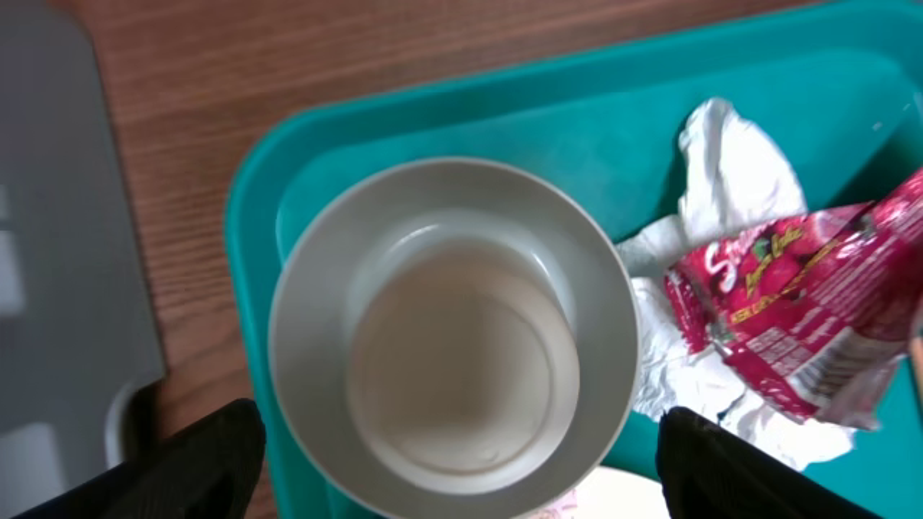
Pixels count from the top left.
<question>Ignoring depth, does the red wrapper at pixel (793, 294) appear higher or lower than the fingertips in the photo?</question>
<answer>Higher.</answer>
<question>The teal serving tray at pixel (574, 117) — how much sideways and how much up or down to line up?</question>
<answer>47 millimeters to the right, 40 millimeters up.</answer>
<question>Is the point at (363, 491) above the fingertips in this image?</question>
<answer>No.</answer>
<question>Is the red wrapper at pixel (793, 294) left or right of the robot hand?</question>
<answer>Right.</answer>
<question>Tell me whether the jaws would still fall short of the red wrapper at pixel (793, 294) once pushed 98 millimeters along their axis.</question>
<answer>No.</answer>
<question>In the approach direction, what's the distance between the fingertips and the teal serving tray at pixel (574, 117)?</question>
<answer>129 millimeters.</answer>
